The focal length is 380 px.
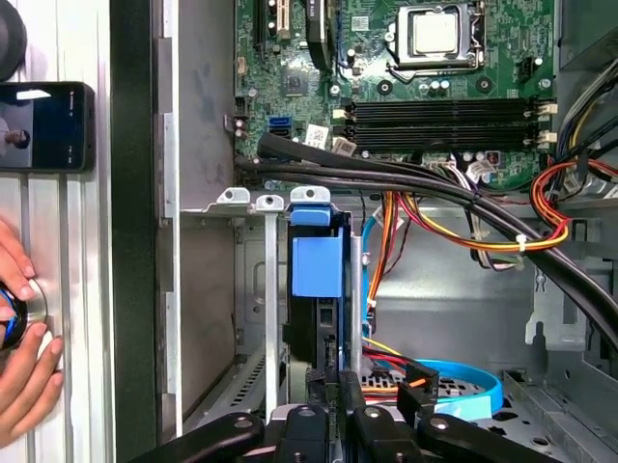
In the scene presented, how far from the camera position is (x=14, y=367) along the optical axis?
32.6 cm

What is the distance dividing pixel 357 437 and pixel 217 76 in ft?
0.852

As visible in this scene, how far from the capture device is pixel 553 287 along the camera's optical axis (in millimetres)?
249

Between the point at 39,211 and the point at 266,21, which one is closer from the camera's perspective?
the point at 266,21

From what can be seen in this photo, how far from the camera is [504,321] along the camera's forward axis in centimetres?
31.0

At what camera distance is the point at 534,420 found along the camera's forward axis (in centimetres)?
24.0

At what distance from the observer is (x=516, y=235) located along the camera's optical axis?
21.8 cm

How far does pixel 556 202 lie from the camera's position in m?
0.271

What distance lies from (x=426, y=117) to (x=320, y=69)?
8.8cm

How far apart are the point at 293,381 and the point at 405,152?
0.196 metres

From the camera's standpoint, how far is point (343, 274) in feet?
0.568

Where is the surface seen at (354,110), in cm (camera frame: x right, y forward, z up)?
(3.5, 29.5, 9.8)

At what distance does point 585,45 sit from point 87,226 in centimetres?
42.6

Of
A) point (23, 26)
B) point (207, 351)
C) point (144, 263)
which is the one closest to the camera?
point (144, 263)

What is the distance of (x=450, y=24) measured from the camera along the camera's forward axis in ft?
0.949

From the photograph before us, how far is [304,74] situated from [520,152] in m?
0.180

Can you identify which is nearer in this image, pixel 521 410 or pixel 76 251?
pixel 521 410

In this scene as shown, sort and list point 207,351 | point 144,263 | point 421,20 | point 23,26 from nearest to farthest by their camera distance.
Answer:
point 144,263
point 207,351
point 421,20
point 23,26

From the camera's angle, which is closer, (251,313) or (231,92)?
(231,92)

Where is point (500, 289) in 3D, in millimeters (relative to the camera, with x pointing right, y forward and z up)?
(156, 310, -44)

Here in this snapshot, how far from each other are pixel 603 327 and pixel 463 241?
0.257 feet

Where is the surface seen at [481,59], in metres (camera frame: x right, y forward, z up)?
(0.132, 0.289, 0.136)

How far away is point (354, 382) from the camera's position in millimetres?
142
